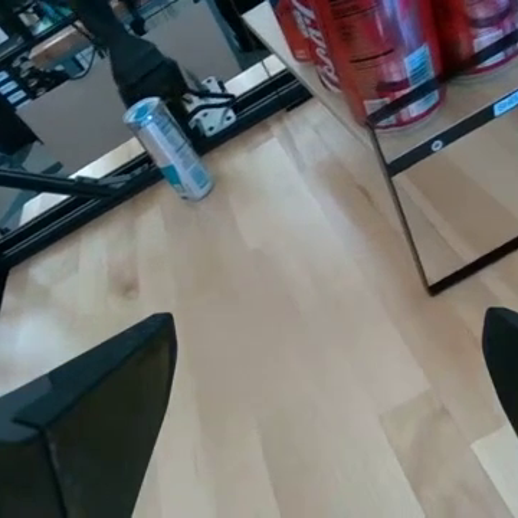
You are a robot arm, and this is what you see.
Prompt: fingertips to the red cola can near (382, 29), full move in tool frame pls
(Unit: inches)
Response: 1.7 right; 3.3 up; 7.5 forward

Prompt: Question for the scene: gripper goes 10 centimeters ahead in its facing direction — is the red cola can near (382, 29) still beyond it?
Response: yes

